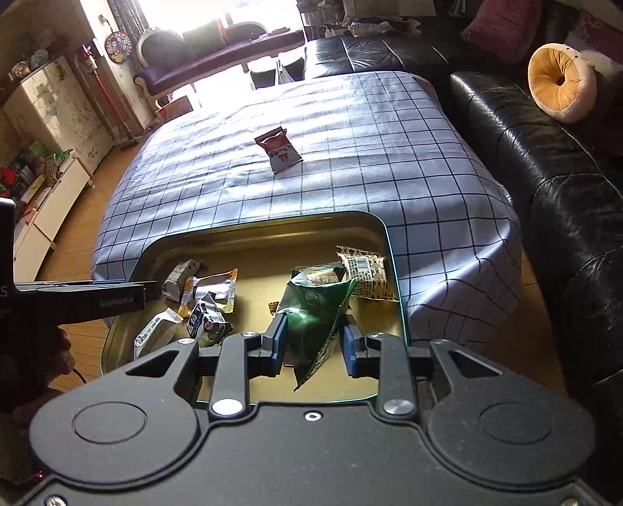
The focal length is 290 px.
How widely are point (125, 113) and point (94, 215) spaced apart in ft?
3.801

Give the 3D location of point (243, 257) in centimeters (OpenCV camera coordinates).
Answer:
(-8.1, 0.4, 33.1)

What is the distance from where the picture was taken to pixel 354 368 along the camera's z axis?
3.65 inches

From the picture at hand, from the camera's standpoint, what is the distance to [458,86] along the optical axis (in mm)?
1022

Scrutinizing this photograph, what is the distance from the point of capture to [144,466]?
34 millimetres

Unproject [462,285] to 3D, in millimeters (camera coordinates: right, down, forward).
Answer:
(147, 31, 262)

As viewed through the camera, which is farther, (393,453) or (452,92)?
(452,92)

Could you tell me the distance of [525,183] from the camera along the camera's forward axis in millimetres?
692

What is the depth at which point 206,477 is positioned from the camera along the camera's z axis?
36mm

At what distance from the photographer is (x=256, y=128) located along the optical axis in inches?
19.35

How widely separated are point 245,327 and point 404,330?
0.499 feet

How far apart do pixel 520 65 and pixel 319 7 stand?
1690 millimetres

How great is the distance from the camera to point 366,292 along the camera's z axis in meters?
0.254

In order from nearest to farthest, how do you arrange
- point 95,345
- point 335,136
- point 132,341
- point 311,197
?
point 132,341
point 311,197
point 335,136
point 95,345

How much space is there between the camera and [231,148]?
0.472 meters

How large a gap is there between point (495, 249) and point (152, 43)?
10.662 ft

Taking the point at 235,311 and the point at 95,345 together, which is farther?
the point at 95,345

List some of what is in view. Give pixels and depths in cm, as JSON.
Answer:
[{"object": "brown patterned biscuit packet", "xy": [366, 276], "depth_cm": 25.8}, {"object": "crumpled green foil snack bag", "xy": [313, 318], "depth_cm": 13.7}]
